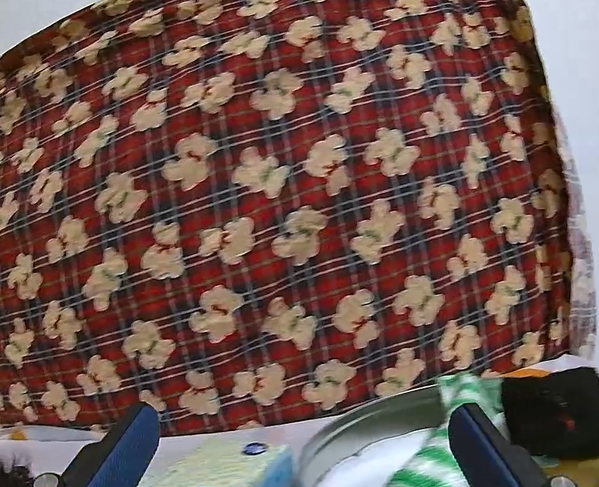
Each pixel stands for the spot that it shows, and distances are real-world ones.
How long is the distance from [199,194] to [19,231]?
309mm

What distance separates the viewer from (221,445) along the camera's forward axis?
1.027ft

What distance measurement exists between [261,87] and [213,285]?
28.2 cm

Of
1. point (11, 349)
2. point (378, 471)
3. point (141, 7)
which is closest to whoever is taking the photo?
point (378, 471)

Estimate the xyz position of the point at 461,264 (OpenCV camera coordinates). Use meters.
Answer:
(0.237, 0.025, 0.508)

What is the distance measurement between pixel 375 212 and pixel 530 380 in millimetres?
307

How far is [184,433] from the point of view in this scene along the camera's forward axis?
0.48 meters

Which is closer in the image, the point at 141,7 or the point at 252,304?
the point at 252,304

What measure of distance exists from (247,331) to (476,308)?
0.34m

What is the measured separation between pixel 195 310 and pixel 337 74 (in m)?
0.40

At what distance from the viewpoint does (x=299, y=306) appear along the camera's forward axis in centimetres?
49.1

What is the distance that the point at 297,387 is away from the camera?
1.603 feet

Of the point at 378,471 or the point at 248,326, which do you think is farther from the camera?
the point at 248,326

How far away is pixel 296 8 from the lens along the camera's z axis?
1.639 feet

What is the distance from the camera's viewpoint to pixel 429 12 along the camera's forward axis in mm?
511

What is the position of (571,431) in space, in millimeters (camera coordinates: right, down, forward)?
(184, 116, 173)

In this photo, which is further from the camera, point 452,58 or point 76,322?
point 452,58

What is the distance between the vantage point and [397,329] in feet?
1.63

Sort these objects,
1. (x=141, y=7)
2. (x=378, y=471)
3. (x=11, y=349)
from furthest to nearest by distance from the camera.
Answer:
(x=141, y=7) → (x=11, y=349) → (x=378, y=471)

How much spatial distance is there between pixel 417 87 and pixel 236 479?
1.775 feet

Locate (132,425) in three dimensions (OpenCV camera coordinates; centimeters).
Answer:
(-4.8, 5.0, 8.8)

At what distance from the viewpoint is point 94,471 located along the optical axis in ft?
0.21

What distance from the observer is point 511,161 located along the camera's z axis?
51.3 cm
